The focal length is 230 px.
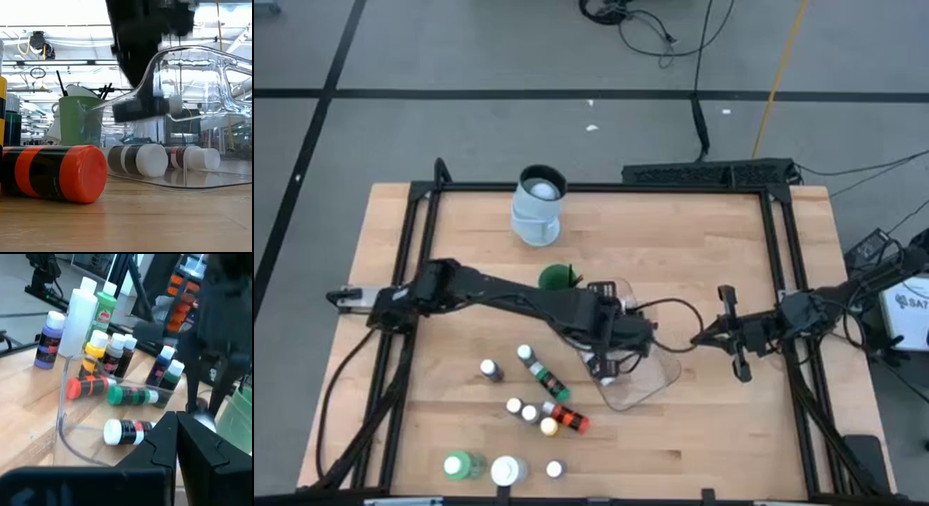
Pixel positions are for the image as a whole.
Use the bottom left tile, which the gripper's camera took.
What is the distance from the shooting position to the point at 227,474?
0.163ft

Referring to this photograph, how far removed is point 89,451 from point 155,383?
10.32 inches

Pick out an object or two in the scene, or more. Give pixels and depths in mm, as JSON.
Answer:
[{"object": "green cup", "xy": [246, 420], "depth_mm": 330}]

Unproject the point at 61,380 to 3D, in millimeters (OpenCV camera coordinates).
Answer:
(-114, 1, 425)

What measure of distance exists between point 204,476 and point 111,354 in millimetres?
387

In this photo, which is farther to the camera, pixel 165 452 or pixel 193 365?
pixel 193 365

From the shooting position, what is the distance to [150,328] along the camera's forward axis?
0.26m

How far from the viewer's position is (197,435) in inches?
2.97

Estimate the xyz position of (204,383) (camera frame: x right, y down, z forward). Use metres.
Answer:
(0.247, 0.010, 0.695)

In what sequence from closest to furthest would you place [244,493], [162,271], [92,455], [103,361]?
[244,493] < [92,455] < [103,361] < [162,271]

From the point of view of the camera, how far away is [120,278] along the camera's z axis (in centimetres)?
67.9

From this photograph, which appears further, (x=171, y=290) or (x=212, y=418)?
(x=171, y=290)

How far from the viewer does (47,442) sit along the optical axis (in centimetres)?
29.4

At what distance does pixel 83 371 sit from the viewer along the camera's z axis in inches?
15.95

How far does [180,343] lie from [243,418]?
0.580 feet

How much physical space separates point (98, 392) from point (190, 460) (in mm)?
338

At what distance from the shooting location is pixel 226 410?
36.0 centimetres

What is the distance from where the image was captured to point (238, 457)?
5.9 centimetres
